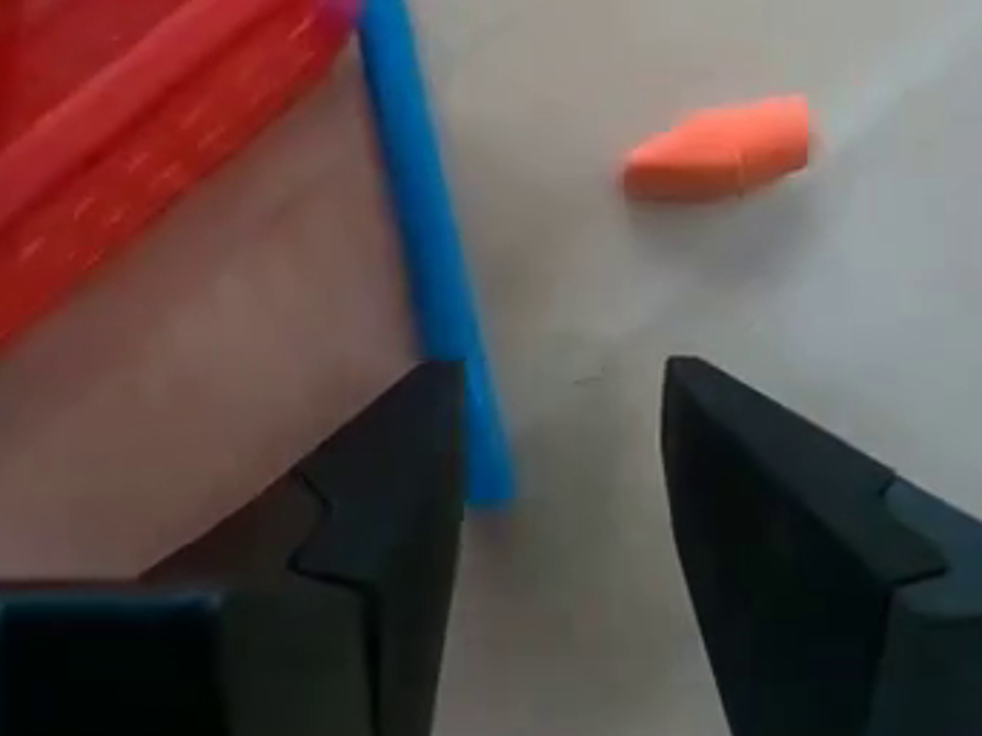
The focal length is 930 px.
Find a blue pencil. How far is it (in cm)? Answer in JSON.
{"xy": [425, 233], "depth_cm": 12.5}
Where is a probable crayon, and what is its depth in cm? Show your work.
Position in the image: (720, 150)
Opposite edges: (620, 172), (814, 136)
Size in the image = √((814 − 620)² + (172 − 136)²) = 197 px
True size ≈ 2.7 cm
Distance = focal length × true size / size in the image = 930 × 2.7 / 197 = 12.7 cm
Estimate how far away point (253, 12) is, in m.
0.07
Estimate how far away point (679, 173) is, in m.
0.13
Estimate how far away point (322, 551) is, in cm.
6.2
